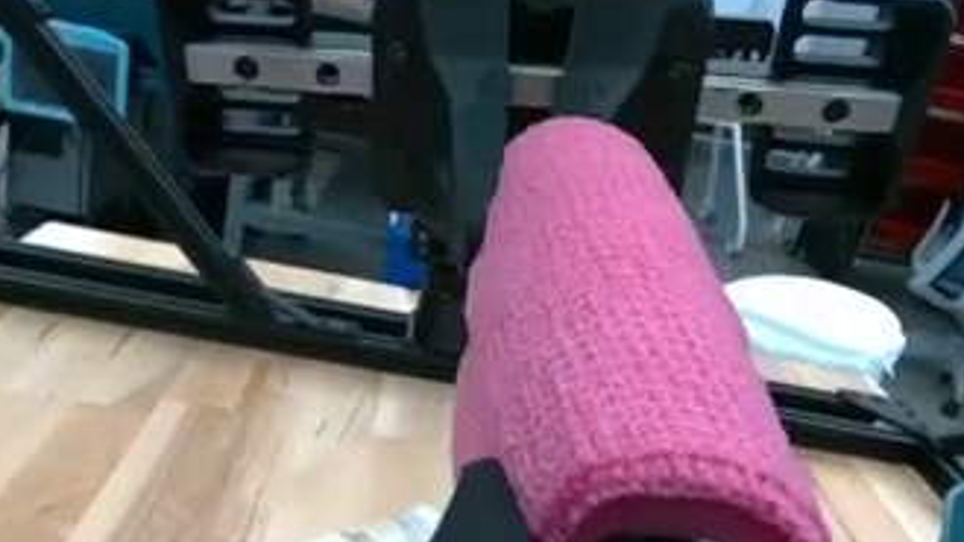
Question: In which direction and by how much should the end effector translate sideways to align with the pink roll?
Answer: Right by 0.5 cm

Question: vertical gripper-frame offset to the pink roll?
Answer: Up by 1.7 cm

